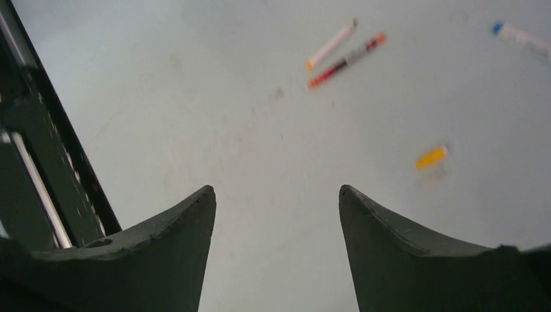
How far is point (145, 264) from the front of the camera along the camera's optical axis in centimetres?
7.3

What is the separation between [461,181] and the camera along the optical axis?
346 mm

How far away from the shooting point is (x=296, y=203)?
0.356 meters

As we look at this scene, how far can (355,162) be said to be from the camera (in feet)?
1.163

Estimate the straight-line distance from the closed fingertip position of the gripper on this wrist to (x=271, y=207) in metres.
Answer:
0.213

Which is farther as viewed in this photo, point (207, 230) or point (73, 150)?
point (73, 150)

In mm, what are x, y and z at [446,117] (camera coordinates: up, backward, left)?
(48, -351, -213)

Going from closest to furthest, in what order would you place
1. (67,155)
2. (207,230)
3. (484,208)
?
(207,230) < (484,208) < (67,155)

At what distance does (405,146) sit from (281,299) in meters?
0.249

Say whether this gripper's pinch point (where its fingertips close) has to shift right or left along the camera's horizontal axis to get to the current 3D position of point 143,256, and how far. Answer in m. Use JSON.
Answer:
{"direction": "left", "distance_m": 0.034}

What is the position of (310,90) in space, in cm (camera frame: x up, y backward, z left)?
(8.6, -36.2, -4.2)

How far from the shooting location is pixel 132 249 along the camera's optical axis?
0.069 meters

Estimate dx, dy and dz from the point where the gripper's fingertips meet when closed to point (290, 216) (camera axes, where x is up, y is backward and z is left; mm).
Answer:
(-59, -206, -16)

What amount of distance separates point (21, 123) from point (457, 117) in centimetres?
57.8

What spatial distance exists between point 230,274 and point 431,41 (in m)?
0.395

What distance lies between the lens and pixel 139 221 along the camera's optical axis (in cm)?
36.6

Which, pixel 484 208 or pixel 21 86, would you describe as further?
pixel 21 86

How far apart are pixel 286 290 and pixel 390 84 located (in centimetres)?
29.3

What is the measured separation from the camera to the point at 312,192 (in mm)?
355

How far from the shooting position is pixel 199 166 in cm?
36.5

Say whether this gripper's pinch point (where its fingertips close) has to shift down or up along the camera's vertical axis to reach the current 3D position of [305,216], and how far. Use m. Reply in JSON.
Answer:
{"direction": "down", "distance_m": 0.059}

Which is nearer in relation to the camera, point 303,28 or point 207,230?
point 207,230

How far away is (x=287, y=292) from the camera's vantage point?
1.150ft

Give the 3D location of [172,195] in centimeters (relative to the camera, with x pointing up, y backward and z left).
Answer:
(-5.2, -36.5, 13.8)

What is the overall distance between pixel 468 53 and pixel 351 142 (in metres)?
0.189

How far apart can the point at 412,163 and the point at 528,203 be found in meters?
0.147

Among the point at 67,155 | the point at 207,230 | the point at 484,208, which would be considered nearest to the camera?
the point at 207,230
